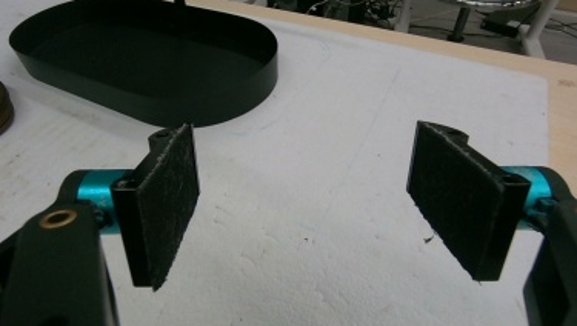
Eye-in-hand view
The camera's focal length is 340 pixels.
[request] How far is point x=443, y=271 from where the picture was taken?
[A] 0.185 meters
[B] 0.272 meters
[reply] A
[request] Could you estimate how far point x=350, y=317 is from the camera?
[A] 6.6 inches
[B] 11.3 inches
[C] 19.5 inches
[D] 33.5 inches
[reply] A
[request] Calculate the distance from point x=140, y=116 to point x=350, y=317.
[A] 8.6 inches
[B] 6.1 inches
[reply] A
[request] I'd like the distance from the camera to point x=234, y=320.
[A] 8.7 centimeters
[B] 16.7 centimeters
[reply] B
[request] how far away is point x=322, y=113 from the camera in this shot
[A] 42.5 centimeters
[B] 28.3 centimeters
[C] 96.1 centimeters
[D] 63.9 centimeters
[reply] B
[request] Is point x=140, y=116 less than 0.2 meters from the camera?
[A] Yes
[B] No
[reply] B
